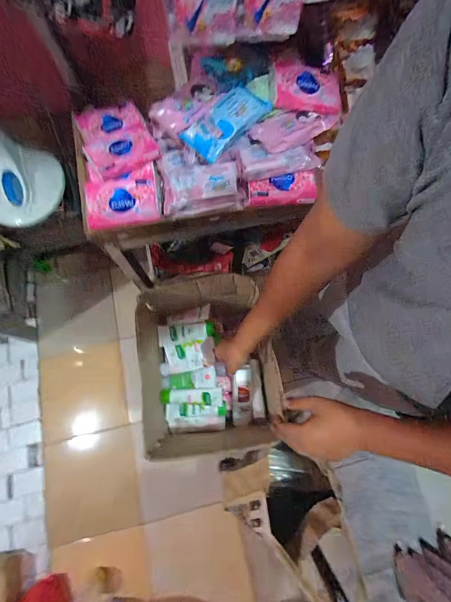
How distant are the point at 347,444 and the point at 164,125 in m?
0.761

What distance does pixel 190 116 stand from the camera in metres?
0.641

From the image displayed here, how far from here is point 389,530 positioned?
1.806 ft

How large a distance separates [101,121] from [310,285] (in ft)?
2.191

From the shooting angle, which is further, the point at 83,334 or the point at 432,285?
the point at 83,334

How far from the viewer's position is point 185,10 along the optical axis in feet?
1.376

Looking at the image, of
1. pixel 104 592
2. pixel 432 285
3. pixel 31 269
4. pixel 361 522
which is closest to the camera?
pixel 432 285

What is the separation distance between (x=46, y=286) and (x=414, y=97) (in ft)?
5.338

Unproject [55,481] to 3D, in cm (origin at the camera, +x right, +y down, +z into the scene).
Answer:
(-77.4, 82.5, 126.2)

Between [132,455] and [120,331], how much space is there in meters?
0.694

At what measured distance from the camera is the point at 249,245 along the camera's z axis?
1.078 meters

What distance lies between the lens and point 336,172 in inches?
11.84

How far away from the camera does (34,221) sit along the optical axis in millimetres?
974

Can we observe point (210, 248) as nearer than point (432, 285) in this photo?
No

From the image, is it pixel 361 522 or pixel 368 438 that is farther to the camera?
pixel 361 522

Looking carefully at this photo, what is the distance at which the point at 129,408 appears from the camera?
4.244 ft

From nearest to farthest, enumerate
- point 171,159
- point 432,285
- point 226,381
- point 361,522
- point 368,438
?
point 432,285 → point 368,438 → point 361,522 → point 171,159 → point 226,381

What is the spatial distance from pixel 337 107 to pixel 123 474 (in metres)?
1.673

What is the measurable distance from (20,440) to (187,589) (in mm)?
952

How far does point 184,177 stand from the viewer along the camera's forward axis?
631 millimetres

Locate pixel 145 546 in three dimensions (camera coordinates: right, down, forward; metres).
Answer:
(-0.345, 1.053, 1.188)

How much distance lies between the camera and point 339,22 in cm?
68.9

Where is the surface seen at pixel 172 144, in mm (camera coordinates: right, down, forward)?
(-130, -387, 683)
